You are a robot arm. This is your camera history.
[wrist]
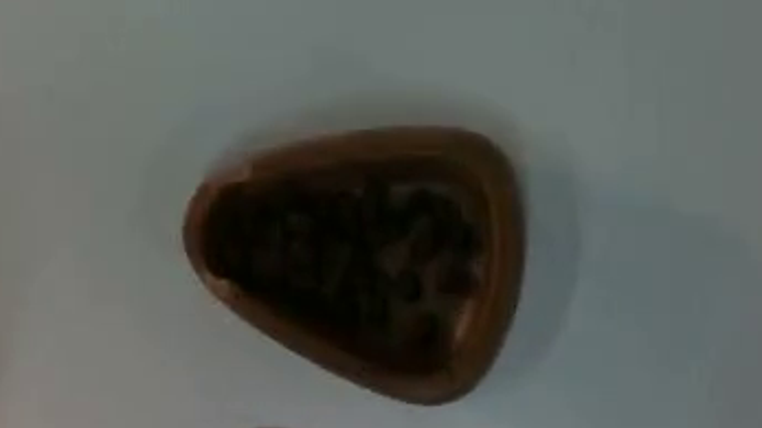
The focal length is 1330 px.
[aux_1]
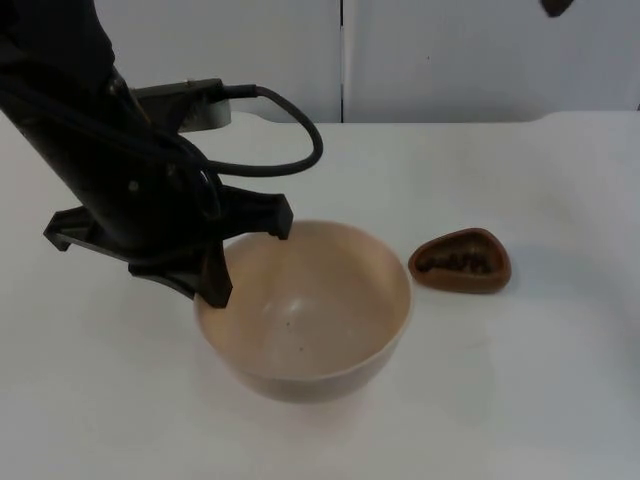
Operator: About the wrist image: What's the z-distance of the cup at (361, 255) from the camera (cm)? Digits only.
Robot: 37.6
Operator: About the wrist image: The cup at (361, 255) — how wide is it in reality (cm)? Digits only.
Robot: 9.2
